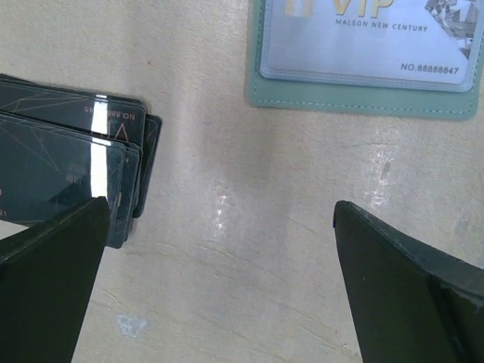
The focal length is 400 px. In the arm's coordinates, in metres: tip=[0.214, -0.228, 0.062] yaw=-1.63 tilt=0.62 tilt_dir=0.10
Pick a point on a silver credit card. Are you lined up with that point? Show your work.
Silver credit card: at (375, 3)
Spot straight below the gripper: (235, 168)
Error right in the picture ≈ 0.060 m
Error up in the picture ≈ 0.078 m
Picture right, in the arm's axes = (cos(yaw), sin(yaw)) = (cos(-1.63), sin(-1.63)) = (-0.059, -0.998)
Picture up, in the arm's axes = (-sin(yaw), cos(yaw)) = (0.998, -0.059)
Move = error right · picture right + error up · picture up = 0.060 · (-0.059, -0.998) + 0.078 · (0.998, -0.059) = (0.074, -0.064) m
Goal = tip + move = (0.214, -0.228) + (0.074, -0.064) = (0.288, -0.292) m
Distance to move = √(0.074² + (-0.064)²) = 0.098 m
Lined up (within 0.02 m)? 0.098 ≥ 0.02, so no
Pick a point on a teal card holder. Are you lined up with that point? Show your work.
Teal card holder: at (386, 98)
Spot straight below the gripper: (235, 168)
Error right in the picture ≈ 0.070 m
Error up in the picture ≈ 0.037 m
Picture right, in the arm's axes = (cos(yaw), sin(yaw)) = (cos(-1.63), sin(-1.63)) = (-0.059, -0.998)
Picture up, in the arm's axes = (-sin(yaw), cos(yaw)) = (0.998, -0.059)
Move = error right · picture right + error up · picture up = 0.070 · (-0.059, -0.998) + 0.037 · (0.998, -0.059) = (0.033, -0.072) m
Goal = tip + move = (0.214, -0.228) + (0.033, -0.072) = (0.247, -0.300) m
Distance to move = √(0.033² + (-0.072)²) = 0.079 m
Lined up (within 0.02 m)? 0.079 ≥ 0.02, so no
